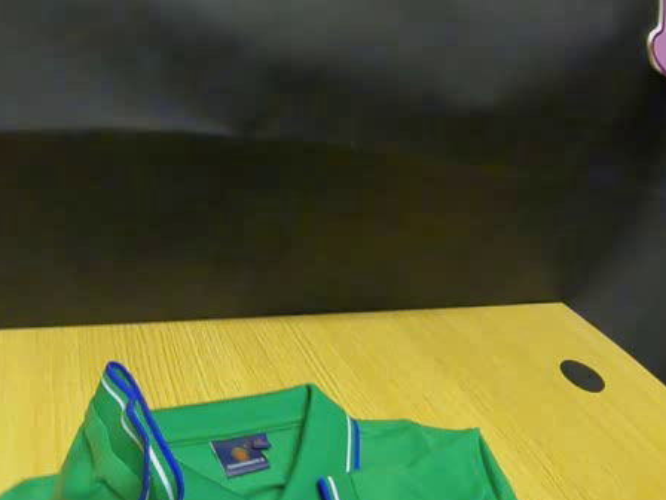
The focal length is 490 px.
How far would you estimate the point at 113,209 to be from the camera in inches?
10.63

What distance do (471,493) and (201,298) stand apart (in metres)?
0.243

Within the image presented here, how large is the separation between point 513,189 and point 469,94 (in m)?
0.119

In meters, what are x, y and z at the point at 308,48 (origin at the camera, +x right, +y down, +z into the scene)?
(-0.004, -0.145, 0.283)

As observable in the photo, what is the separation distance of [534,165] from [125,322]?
40.0 centimetres

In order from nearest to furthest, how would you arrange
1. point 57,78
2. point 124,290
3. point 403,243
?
point 57,78 → point 124,290 → point 403,243

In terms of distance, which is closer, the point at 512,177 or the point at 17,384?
the point at 17,384

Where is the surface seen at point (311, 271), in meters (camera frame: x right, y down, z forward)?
(-0.017, 0.019, 0.375)

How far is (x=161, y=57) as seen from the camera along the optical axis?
9.52 inches

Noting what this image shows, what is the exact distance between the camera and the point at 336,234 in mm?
369

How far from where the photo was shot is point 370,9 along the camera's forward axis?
0.953 ft

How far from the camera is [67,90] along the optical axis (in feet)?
0.729

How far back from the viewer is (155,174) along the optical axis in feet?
0.898

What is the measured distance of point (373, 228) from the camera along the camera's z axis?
38.3cm

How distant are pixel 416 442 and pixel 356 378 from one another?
76 mm

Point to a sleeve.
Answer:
(140,454)

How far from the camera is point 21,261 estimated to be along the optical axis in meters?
0.251
